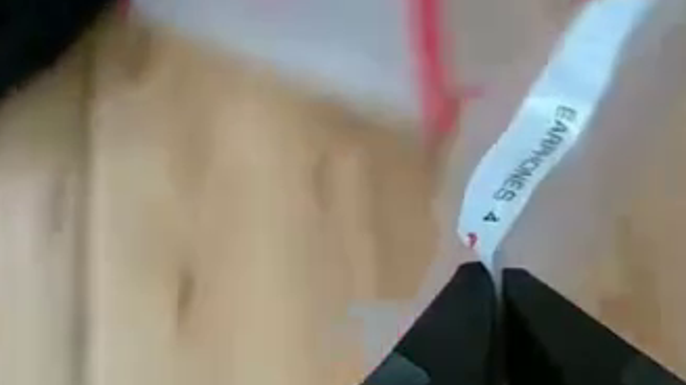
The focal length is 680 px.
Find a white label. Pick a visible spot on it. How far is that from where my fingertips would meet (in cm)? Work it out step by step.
Where the fingertips would meet: pixel (499, 299), depth ≈ 11.0 cm
White label: pixel (567, 134), depth ≈ 12.0 cm
Forward = object depth - fingertip depth = 12.0 - 11.0 = 1.0 cm
Right of the fingertips ≈ 1.3 cm
Down from the fingertips ≈ -2.7 cm
Distance = √(forward² + right² + down²) = √(1.0² + 1.3² + (-2.7)²) = 3.2 cm
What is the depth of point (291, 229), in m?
0.274
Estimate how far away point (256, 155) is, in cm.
29.0
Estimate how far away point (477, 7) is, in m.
0.275
